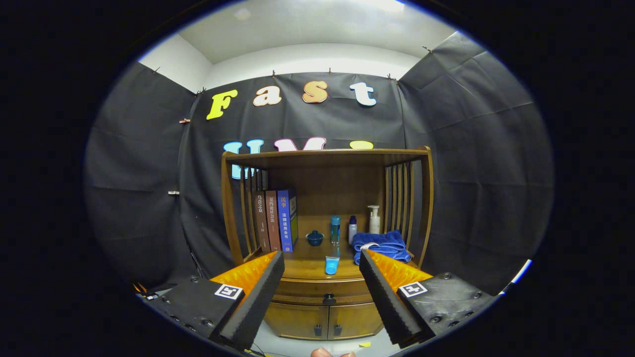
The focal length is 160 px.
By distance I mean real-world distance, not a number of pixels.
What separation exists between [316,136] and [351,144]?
0.24 m

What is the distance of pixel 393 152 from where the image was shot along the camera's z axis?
369mm

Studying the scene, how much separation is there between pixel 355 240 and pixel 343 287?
191mm

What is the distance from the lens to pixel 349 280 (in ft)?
1.21

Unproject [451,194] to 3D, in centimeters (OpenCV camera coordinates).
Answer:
(77.8, 6.5, 73.9)

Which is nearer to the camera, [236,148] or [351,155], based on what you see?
[351,155]

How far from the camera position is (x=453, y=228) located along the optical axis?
693mm

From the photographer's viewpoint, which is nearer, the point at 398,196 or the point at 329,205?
the point at 398,196

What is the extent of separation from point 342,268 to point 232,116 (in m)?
1.35

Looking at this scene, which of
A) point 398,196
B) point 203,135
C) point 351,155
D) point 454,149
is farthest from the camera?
point 203,135

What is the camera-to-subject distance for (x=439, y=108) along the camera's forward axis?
0.75 metres

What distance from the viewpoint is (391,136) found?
1.04 m

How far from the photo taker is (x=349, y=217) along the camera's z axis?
716mm

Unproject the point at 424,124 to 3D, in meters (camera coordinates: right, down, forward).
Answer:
(0.762, -0.512, 0.945)

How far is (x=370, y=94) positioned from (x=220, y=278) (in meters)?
1.42

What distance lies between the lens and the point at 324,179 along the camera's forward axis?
0.72 m

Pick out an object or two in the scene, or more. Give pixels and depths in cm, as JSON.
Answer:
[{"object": "tube", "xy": [332, 265], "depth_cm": 44.1}, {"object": "shut drawer", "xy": [327, 288], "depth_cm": 37.2}, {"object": "towel", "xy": [381, 246], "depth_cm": 45.4}, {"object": "countertop", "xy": [307, 267], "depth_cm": 45.0}]

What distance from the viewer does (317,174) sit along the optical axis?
72.6cm
